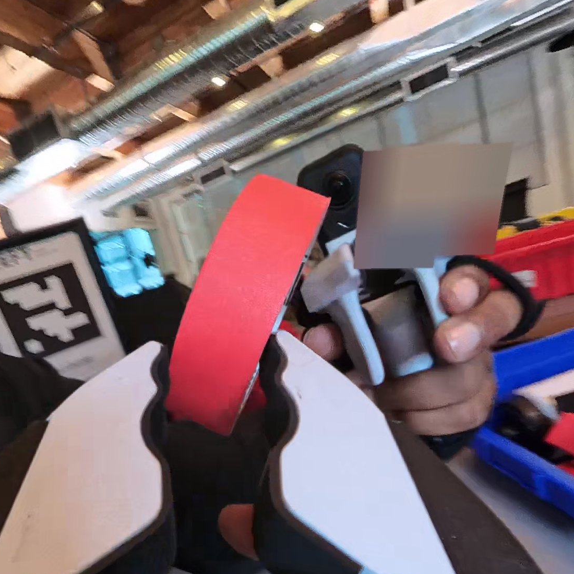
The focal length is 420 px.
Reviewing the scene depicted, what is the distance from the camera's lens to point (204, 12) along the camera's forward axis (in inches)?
173.43

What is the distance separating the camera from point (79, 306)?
2.412 ft

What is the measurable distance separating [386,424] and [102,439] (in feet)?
0.200

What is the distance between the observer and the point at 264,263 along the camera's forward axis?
12.2 centimetres

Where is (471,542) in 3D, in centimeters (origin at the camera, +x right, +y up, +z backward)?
(2.9, -4.2, -6.6)

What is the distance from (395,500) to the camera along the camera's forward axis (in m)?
0.072

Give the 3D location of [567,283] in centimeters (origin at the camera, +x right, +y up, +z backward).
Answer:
(47.2, -1.3, -83.1)

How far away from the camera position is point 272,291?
0.120 m

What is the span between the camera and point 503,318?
188 millimetres

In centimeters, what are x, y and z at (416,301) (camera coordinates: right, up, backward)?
(6.0, -1.1, -21.9)

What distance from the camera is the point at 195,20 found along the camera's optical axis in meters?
4.450

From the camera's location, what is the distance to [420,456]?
8.4 cm

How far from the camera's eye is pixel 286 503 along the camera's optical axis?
0.068 metres
